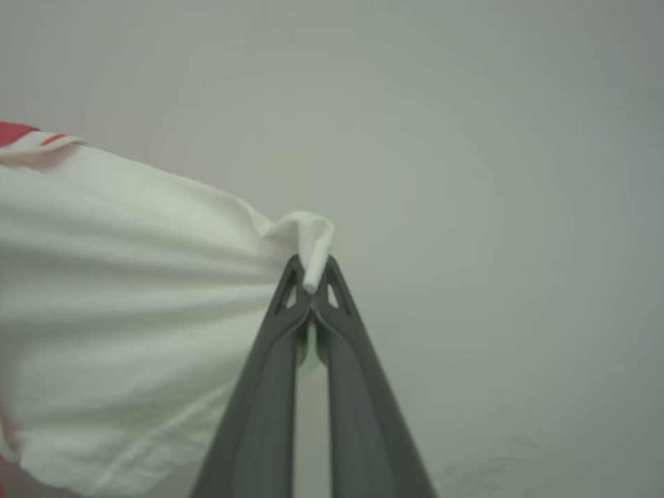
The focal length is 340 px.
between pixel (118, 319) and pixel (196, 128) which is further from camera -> Pixel (196, 128)
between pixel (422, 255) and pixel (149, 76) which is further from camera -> Pixel (422, 255)
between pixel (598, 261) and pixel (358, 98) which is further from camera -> Pixel (598, 261)
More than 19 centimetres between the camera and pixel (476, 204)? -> Yep
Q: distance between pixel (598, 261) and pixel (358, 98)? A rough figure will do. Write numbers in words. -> Twenty-four centimetres
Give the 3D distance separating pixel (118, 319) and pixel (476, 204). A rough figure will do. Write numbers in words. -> Twenty-four centimetres
